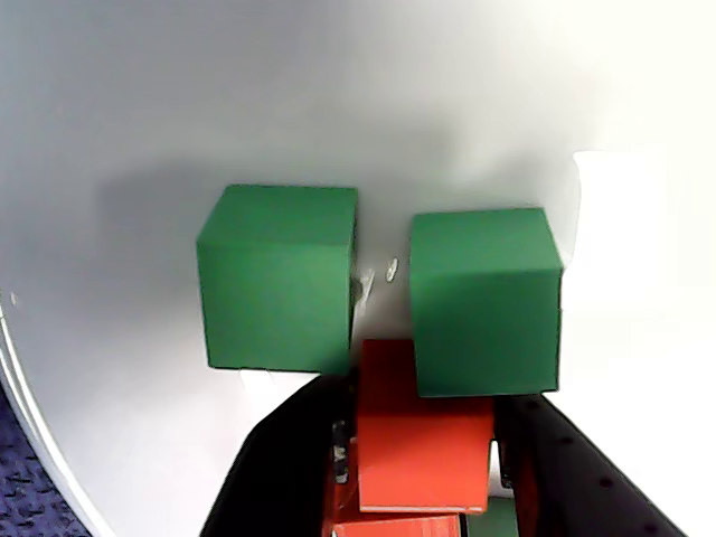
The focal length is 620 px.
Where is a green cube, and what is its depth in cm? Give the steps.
Position in the image: (274, 245)
Edges: (199, 275), (349, 281)
Size in the image = √((349 - 199)² + (281 - 275)²) = 150 px
True size ≈ 2.1 cm
Distance = focal length · true size / size in the image = 620 · 2.1 / 150 = 8.7 cm
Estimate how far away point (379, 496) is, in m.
0.097
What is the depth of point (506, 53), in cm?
8.9
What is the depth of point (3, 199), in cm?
9.2
